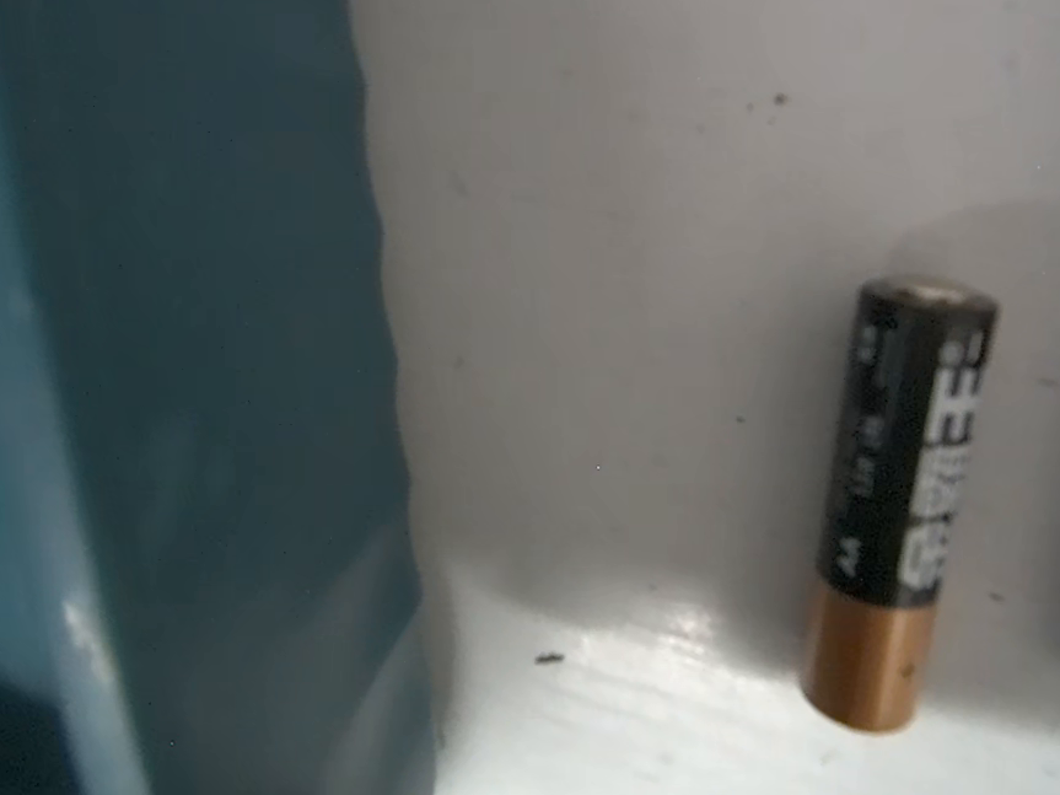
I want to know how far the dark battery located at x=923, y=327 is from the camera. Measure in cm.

Around 8.1 centimetres.

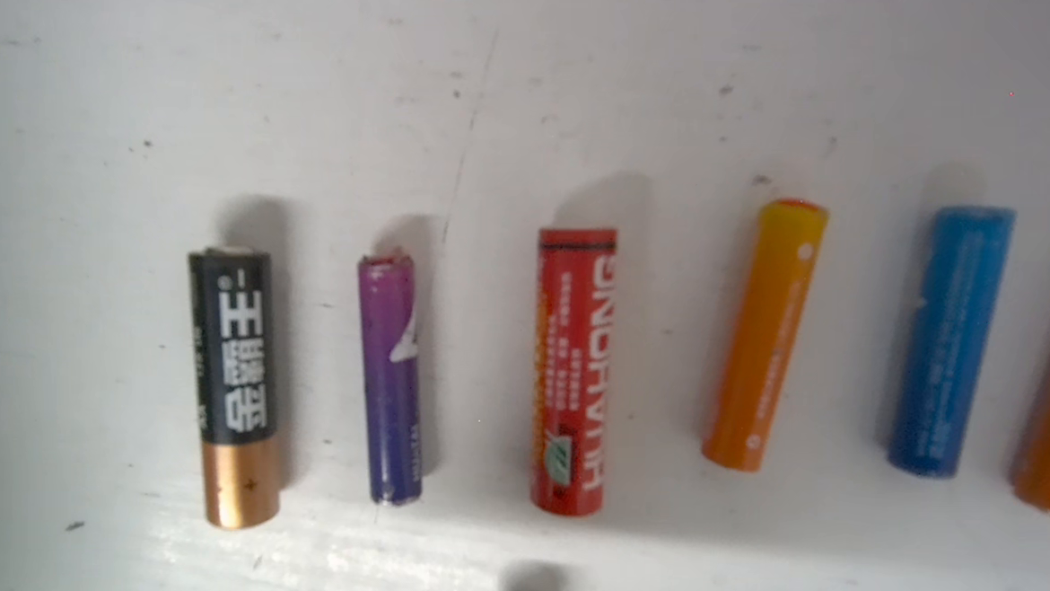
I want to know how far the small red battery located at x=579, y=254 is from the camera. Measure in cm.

Around 9.6 centimetres.

